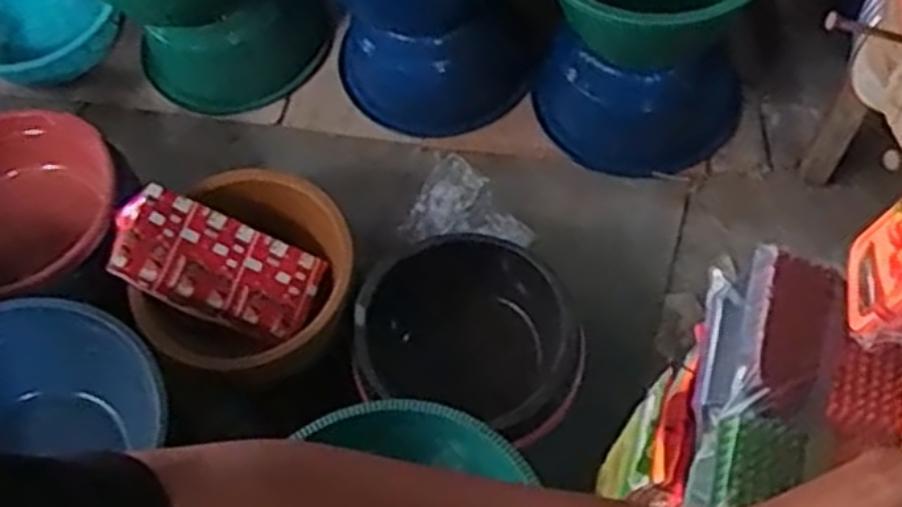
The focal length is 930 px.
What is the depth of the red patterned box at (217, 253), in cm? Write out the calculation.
Endpoints: (114, 221), (311, 309)
Real size: about 32.2 cm
Size in pixels = sqrt((311 - 114)^2 + (309 - 221)^2) = 216 px
Distance = focal length * real size / size in pixels = 930 * 32.2 / 216 = 138.6 cm
